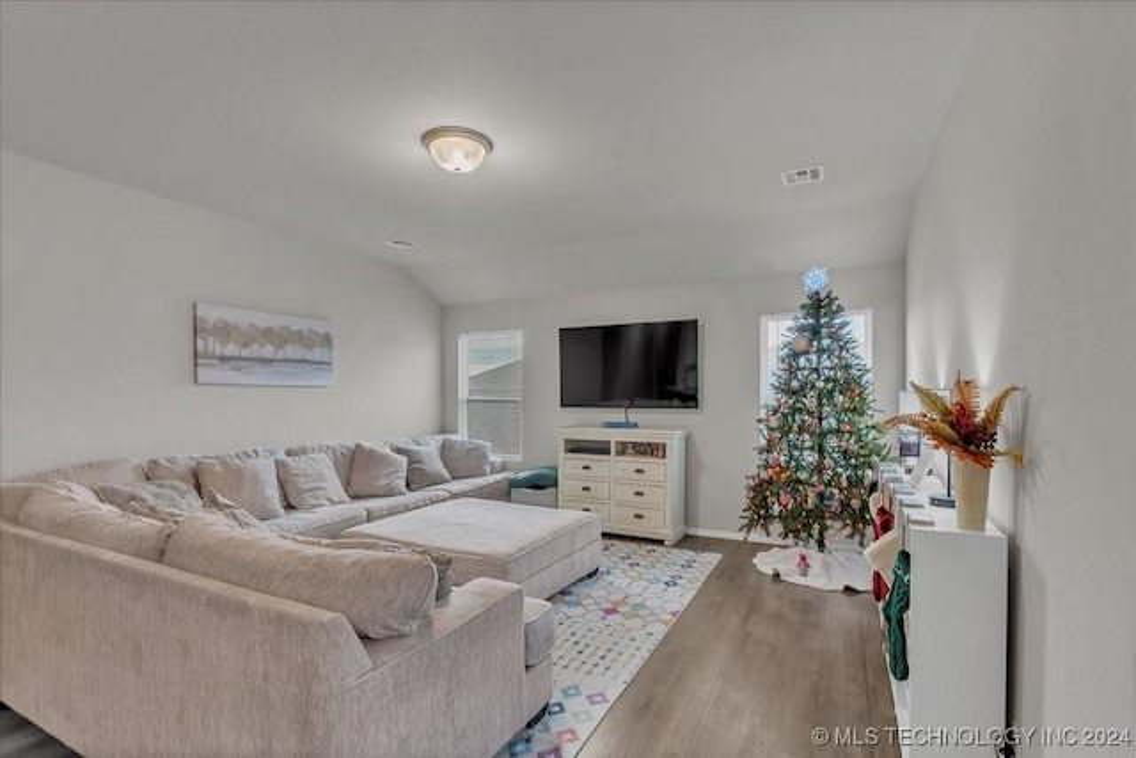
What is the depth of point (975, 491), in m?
1.695
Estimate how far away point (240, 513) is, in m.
2.217
